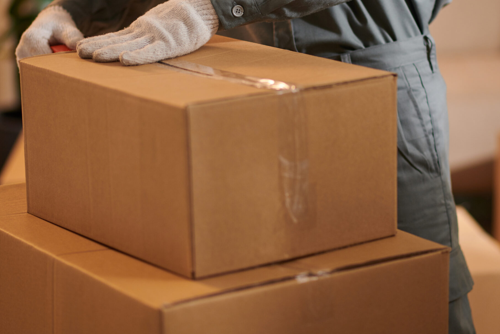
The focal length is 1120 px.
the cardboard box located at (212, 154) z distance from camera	139 cm.
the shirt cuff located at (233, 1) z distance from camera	164 cm.
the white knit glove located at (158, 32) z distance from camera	161 cm.
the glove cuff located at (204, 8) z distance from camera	165 cm.
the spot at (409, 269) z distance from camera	151 cm.
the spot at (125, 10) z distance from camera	214 cm.
